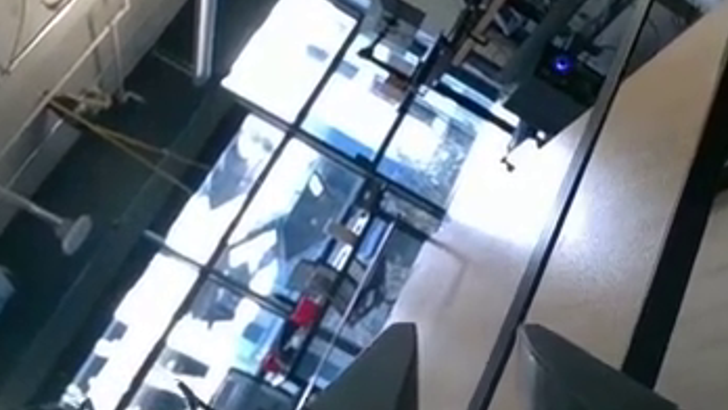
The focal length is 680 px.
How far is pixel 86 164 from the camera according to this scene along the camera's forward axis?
4.709 m

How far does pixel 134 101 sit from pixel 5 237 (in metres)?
1.209

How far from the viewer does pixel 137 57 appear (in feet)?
15.973

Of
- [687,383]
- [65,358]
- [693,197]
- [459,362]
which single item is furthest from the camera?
[65,358]

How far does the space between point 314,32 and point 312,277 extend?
1664mm

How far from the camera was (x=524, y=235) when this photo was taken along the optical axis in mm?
348

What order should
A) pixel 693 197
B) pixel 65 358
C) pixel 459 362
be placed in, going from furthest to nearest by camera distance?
pixel 65 358, pixel 459 362, pixel 693 197

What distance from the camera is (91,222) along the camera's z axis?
4412 mm

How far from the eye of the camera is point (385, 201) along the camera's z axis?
466.6 cm

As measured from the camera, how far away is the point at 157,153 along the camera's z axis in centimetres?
473.3

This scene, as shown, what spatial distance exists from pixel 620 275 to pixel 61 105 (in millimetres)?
5007

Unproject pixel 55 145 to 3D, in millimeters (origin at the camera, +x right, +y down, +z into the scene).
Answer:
(-2029, -388, 4699)

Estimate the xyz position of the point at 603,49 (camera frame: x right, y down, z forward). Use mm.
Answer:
(1272, -825, 3559)

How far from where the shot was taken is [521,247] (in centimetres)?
34.1

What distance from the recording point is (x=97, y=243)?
15.051 feet

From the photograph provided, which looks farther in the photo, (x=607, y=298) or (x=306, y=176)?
(x=306, y=176)

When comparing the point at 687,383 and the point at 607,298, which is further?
the point at 687,383

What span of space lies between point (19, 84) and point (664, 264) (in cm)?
450.5

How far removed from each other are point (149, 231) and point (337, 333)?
141.4 centimetres

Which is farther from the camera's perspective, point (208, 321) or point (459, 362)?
point (208, 321)

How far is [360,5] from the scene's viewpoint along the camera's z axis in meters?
4.661

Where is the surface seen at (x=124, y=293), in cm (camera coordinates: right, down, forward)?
(-154.0, 58.0, 452.5)

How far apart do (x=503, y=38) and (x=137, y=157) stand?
100.26 inches
